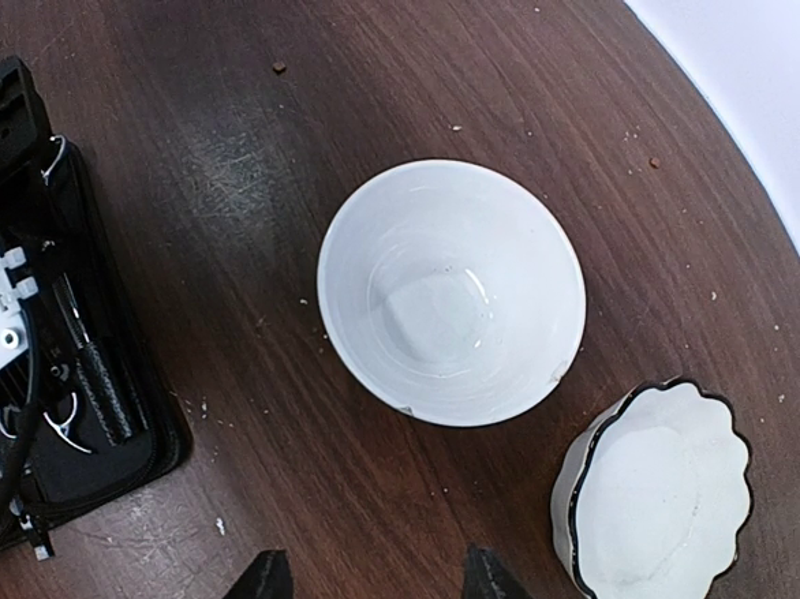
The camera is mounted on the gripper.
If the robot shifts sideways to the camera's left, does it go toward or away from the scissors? toward
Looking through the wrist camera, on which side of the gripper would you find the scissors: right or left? left
